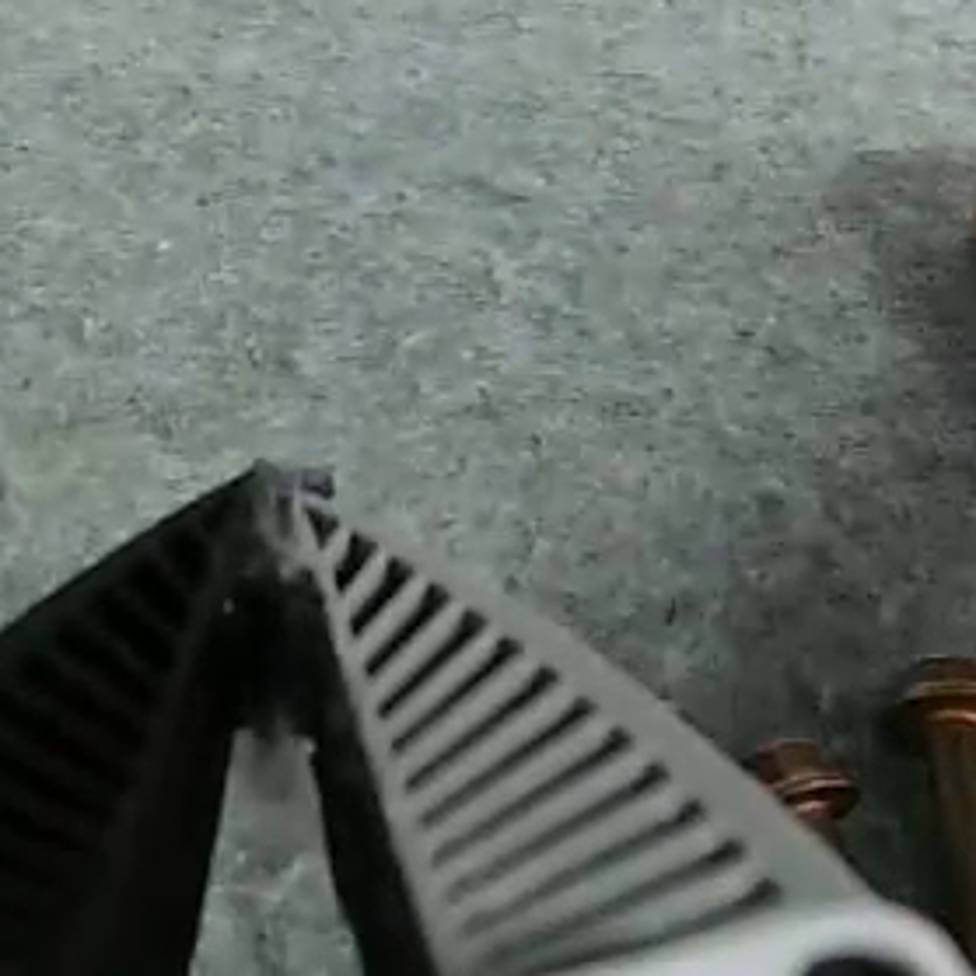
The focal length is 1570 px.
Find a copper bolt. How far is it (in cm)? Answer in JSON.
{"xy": [960, 718], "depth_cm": 24.2}
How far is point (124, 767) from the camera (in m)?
0.096
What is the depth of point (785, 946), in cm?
7.9
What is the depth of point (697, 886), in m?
0.083
